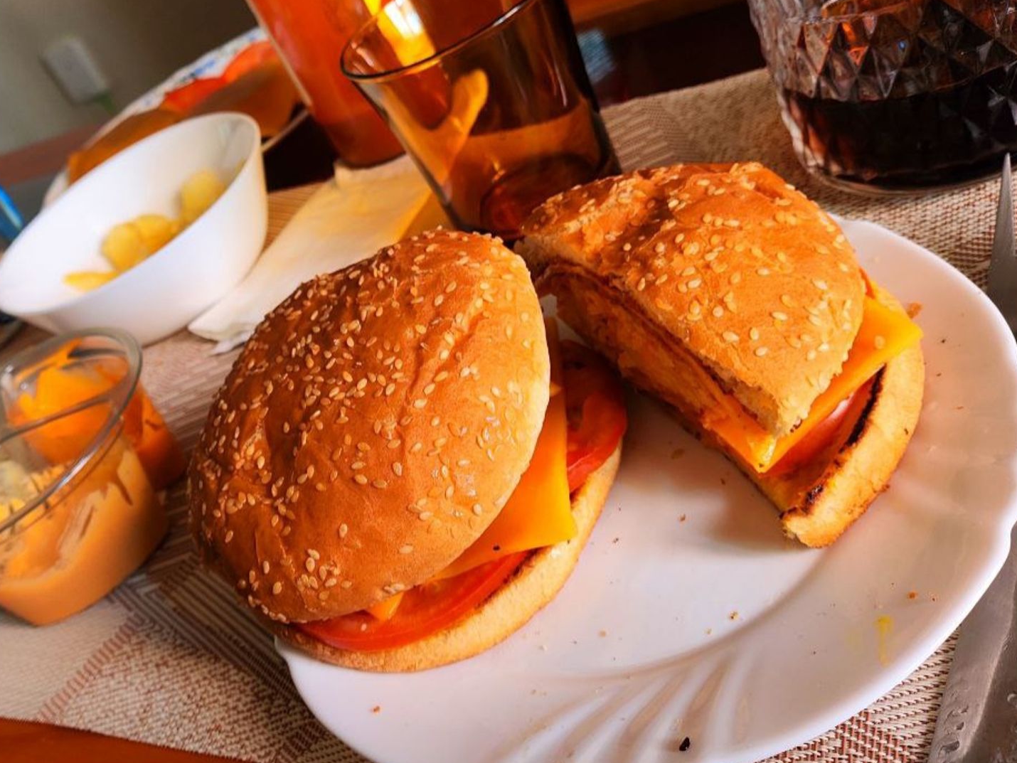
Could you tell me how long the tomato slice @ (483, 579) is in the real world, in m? Roughly 0.098 m at its longest.
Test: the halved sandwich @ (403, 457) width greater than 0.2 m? no
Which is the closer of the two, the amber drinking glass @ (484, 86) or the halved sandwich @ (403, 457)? The halved sandwich is the nearer one.
